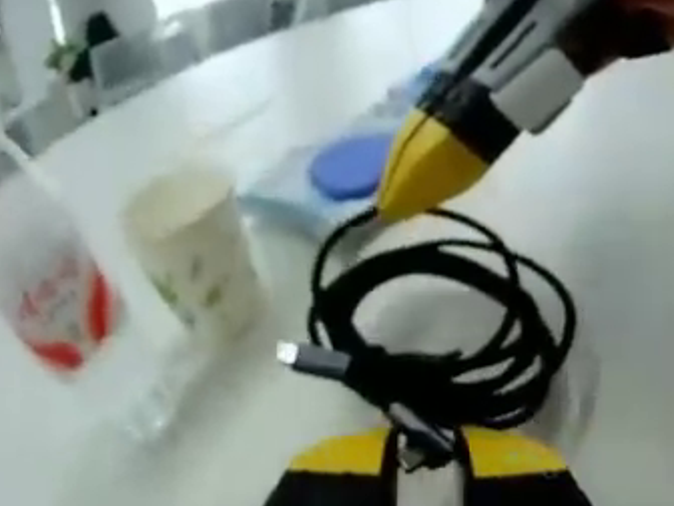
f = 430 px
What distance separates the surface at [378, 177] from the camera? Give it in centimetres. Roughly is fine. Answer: The camera is 32cm from the surface at [378, 177].
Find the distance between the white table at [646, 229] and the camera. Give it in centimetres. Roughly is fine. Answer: It's about 23cm away.
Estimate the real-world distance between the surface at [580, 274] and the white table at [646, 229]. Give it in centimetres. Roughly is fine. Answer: 7cm
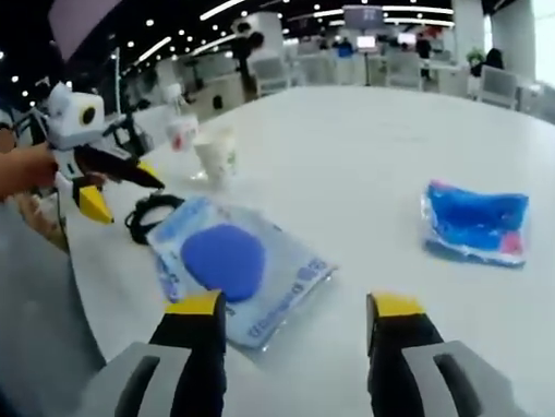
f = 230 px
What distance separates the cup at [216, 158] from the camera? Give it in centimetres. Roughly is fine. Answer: The camera is 34cm from the cup at [216, 158].
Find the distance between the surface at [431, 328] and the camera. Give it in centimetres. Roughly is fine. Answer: It's about 7cm away.
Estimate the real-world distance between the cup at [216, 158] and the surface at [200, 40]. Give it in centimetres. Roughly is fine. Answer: 544cm
